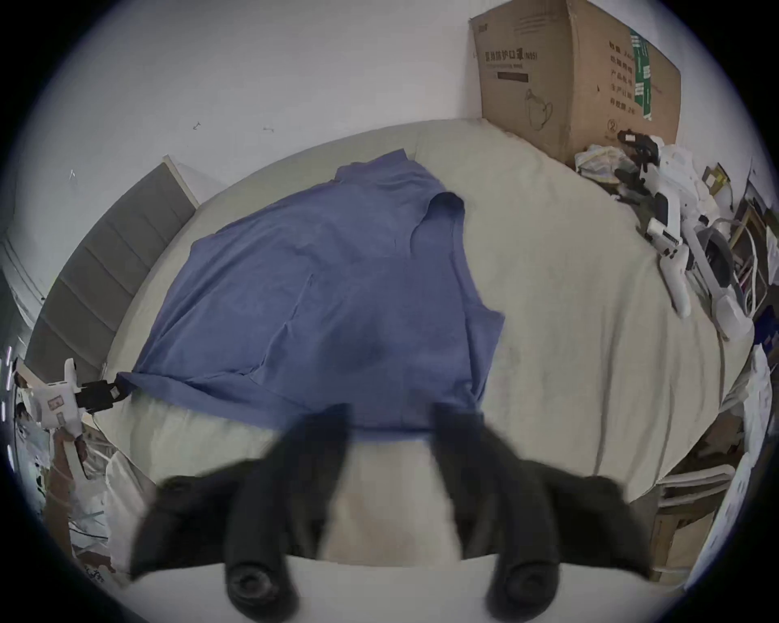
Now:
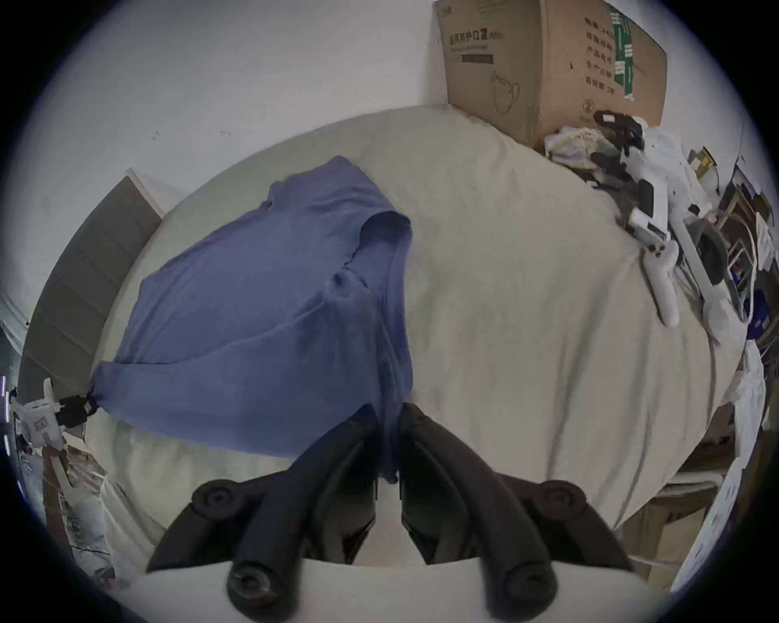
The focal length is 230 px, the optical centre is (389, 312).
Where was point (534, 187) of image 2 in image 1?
[567, 196]
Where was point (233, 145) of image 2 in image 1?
[274, 139]
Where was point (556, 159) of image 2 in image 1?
[585, 174]
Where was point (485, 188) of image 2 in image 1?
[527, 193]
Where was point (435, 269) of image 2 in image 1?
[493, 252]
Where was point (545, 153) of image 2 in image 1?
[576, 168]
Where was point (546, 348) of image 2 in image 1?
[586, 319]
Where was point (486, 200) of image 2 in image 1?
[529, 203]
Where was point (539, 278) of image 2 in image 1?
[575, 266]
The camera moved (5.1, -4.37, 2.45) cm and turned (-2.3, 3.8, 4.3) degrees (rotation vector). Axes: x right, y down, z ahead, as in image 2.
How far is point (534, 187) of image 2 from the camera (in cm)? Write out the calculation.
In image 1: (567, 196)
Lens distortion: too large to triangulate
Depth by eye ≈ 27.3 cm
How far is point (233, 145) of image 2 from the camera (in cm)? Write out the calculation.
In image 1: (274, 139)
Lens distortion: too large to triangulate
Depth by eye ≈ 66.0 cm
